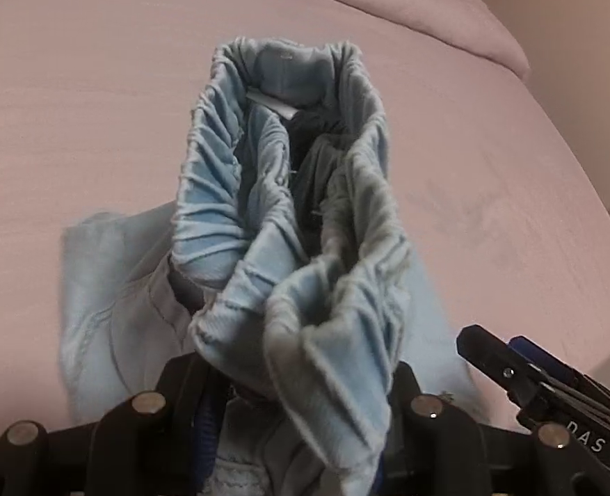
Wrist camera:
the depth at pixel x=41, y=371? That's 19.0 centimetres.
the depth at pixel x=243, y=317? That's 8.3 centimetres.
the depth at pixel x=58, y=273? That's 22.2 centimetres.
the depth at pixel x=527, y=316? That's 41.1 centimetres.
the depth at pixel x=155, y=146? That's 30.7 centimetres.
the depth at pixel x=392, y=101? That's 51.6 centimetres.
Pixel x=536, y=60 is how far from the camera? Maybe 121.7 centimetres.
